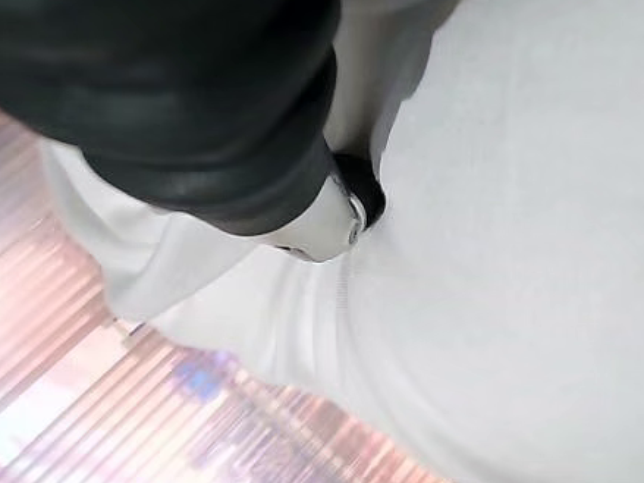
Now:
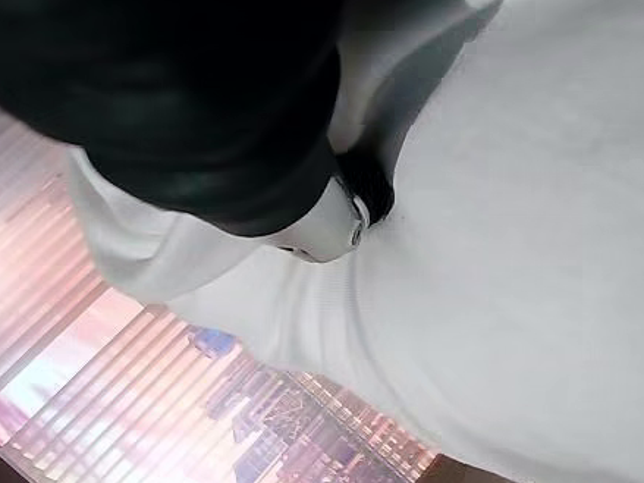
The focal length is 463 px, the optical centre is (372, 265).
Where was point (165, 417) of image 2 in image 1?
[144, 468]
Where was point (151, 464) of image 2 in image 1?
out of view
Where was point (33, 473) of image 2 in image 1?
out of view
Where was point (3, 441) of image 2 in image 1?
out of view
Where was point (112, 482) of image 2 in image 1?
out of view
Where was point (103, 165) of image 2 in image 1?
on the gripper
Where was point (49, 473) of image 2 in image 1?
out of view
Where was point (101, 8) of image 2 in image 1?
on the gripper
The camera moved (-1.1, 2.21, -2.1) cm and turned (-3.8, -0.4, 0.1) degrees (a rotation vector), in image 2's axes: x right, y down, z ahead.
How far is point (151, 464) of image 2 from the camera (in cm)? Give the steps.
Match in image 1: out of view, so can't triangulate
Estimated depth ≈ 93.5 cm
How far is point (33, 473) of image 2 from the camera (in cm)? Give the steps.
Match in image 1: out of view, so can't triangulate
Estimated depth ≈ 90.4 cm
